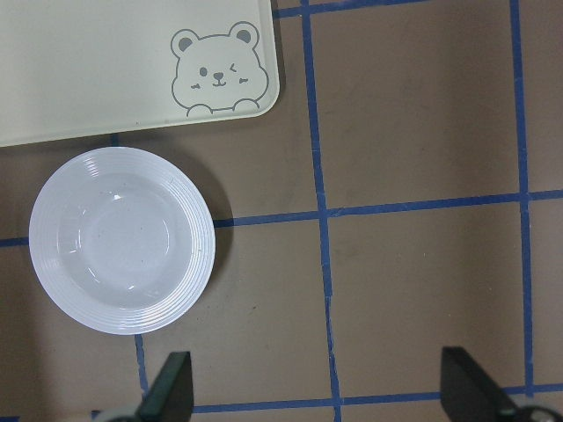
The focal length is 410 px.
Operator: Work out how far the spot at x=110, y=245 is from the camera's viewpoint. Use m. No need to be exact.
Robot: Somewhere near 0.51 m.
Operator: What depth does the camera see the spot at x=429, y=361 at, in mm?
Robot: 505 mm, roughly.
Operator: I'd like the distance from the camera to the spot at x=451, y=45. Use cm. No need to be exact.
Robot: That's 47 cm.
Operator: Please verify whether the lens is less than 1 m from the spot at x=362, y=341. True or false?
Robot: True.
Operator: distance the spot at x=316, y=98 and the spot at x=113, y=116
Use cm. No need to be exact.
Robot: 25 cm
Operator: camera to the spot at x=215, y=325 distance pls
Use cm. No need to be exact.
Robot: 52 cm, roughly.
